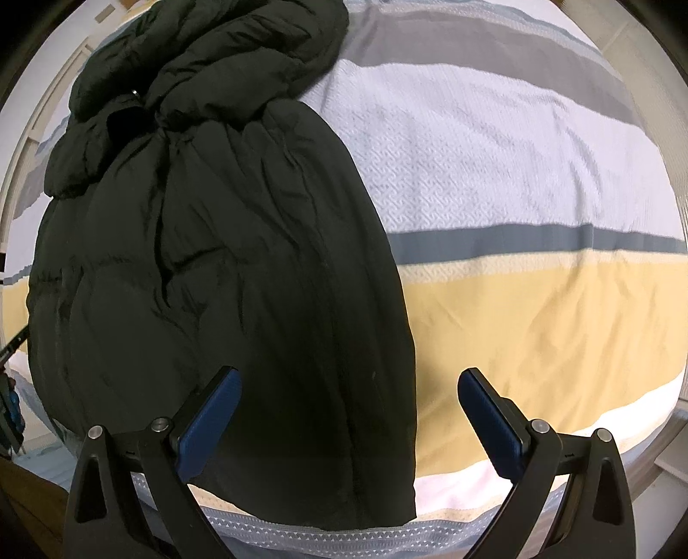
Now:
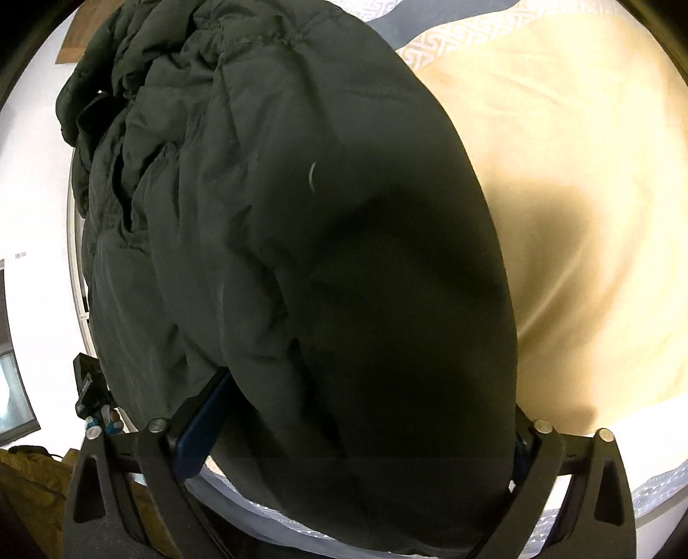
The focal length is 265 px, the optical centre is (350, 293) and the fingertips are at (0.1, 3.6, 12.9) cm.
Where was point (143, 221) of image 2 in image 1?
[185, 303]
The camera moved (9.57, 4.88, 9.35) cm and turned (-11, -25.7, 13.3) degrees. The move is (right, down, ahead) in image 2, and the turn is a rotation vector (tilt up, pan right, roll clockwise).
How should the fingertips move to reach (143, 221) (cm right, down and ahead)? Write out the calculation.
Same point in image 1: (185, 303)
Lens distortion: too large to triangulate
Depth ~ 13.5 cm
Right of the camera ~ -14.1 cm
Down from the camera ~ -4.9 cm
From the fingertips = (right, down, depth) - fingertips = (-14.1, -4.9, 13.5) - (0.1, 3.6, 12.9) = (-14.2, -8.5, 0.6) cm
Between the fingers? no
